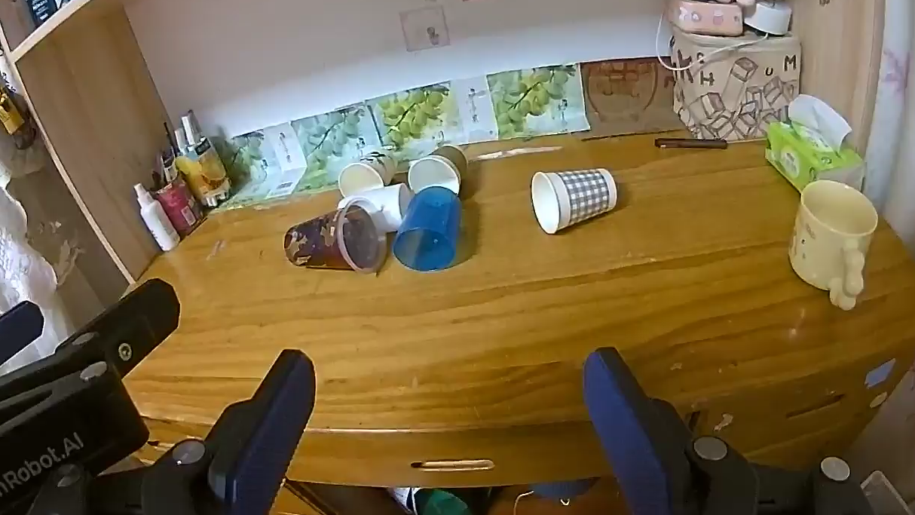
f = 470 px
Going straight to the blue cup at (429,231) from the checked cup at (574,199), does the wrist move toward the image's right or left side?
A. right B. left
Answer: B
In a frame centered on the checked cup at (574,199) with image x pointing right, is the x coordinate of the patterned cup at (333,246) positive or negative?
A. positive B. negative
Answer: B
